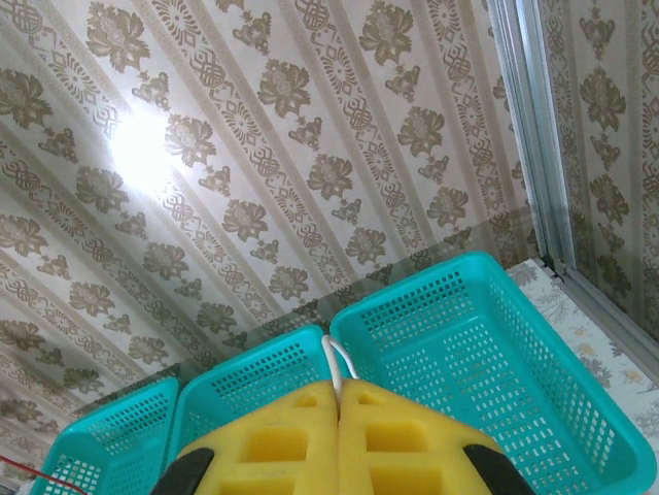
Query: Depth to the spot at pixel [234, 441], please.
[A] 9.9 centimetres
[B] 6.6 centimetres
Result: [B]
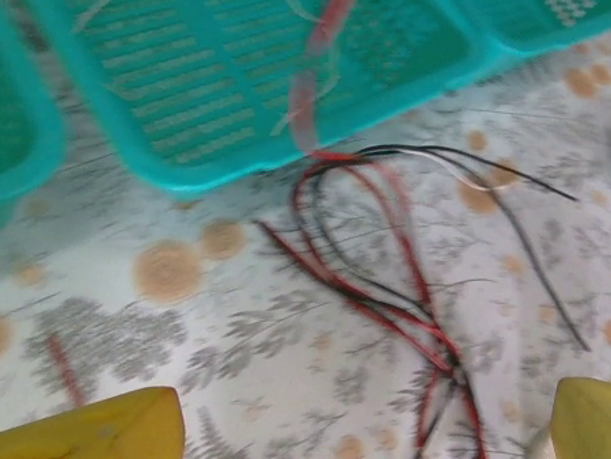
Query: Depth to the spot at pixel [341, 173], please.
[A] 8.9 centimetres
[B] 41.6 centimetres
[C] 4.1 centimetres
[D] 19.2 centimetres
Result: [B]
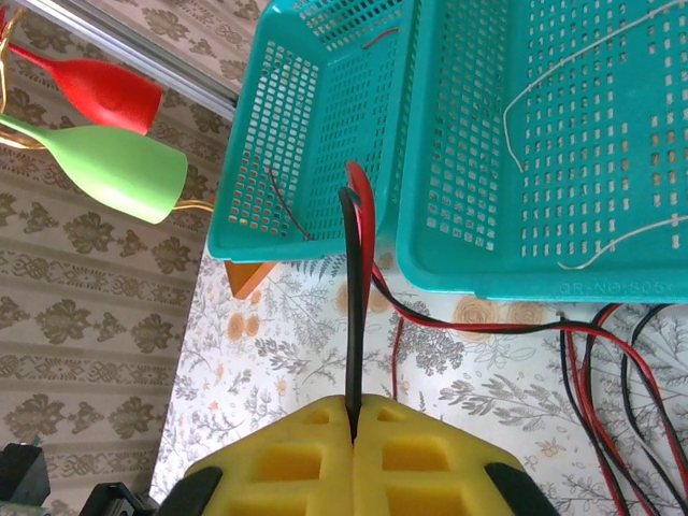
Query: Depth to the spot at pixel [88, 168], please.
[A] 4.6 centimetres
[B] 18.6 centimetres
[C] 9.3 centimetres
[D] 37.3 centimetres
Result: [D]
